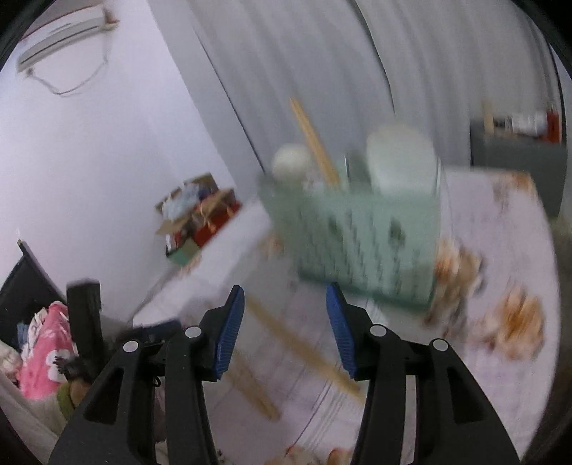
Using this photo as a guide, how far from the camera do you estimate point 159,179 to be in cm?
147.8

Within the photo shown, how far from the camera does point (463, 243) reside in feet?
0.747

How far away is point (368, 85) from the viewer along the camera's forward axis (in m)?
0.844

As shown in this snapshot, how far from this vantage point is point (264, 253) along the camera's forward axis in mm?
407

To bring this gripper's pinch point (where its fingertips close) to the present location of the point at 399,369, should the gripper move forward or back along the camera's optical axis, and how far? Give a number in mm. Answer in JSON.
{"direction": "back", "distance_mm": 74}

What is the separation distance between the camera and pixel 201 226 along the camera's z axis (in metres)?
1.299

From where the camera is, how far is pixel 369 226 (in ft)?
0.546

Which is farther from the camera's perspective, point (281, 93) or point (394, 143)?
point (281, 93)

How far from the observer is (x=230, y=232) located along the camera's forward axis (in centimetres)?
53.6

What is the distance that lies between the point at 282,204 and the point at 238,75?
4.451 ft

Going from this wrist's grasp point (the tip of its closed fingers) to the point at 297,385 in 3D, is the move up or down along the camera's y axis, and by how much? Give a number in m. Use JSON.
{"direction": "down", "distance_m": 0.117}

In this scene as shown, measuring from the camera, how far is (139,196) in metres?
1.367

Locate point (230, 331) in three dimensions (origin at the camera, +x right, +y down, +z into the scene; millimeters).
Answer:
(-23, 42, 88)

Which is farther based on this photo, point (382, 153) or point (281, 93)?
point (281, 93)

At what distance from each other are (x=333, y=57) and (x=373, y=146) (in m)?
1.082

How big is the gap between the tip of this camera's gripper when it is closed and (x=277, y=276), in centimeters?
21.5

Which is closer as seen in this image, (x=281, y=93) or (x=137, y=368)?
(x=137, y=368)

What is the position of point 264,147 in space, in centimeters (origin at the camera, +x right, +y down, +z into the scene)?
(-12.8, -61.3, 142.5)

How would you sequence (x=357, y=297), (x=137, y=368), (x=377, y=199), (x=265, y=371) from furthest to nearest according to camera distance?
1. (x=357, y=297)
2. (x=265, y=371)
3. (x=377, y=199)
4. (x=137, y=368)

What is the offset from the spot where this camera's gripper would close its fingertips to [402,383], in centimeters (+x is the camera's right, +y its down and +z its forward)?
(3.6, 0.9, -8.0)

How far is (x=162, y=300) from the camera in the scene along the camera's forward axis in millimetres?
416

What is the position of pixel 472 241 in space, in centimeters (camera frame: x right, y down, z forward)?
(26.2, 0.7, 22.1)

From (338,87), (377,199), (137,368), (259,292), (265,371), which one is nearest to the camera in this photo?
(137,368)

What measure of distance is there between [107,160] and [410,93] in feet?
6.259

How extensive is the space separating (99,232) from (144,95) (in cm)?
103.7

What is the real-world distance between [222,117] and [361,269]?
1.360 m

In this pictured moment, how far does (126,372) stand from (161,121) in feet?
5.535
